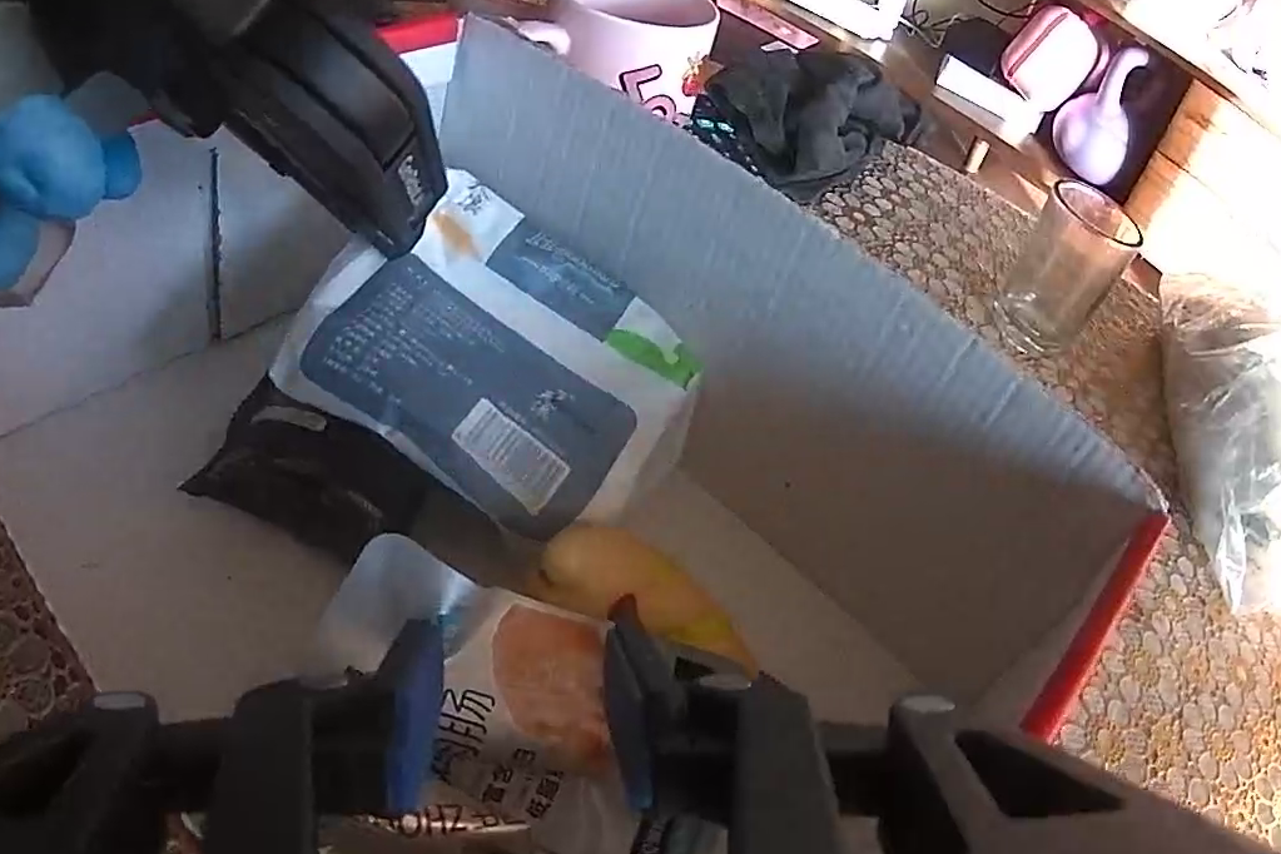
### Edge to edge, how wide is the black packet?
Approximately 3.7 cm.

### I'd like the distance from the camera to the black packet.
Approximately 25.8 cm.

